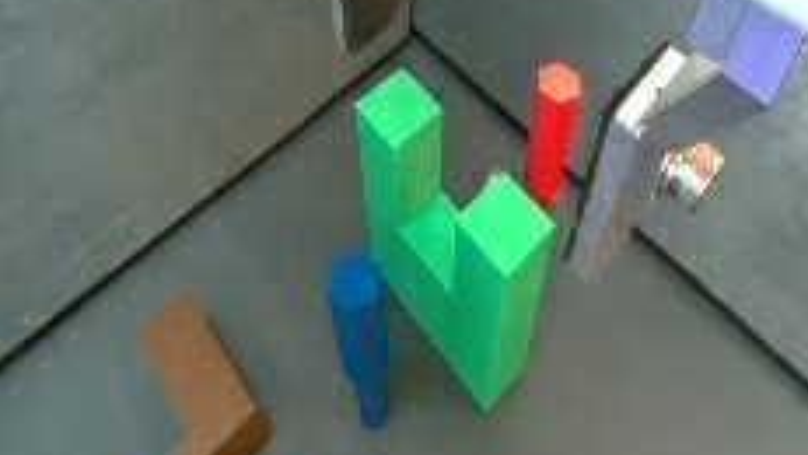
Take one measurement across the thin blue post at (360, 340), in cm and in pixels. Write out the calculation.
Real size ≈ 2.1 cm
Edges: (337, 345), (385, 335)
Size in pixels = sqrt((385 - 337)^2 + (345 - 335)^2) = 49 px
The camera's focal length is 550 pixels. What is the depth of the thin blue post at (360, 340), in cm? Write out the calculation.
Distance = focal length * real size / size in pixels = 550 * 2.1 / 49 = 23.6 cm
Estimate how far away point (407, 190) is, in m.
0.272
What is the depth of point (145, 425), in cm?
28.9
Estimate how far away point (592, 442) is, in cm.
28.8
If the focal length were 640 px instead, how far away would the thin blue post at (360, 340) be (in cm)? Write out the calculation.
Distance = focal length * real size / size in pixels = 640 * 2.1 / 49 = 27.4 cm
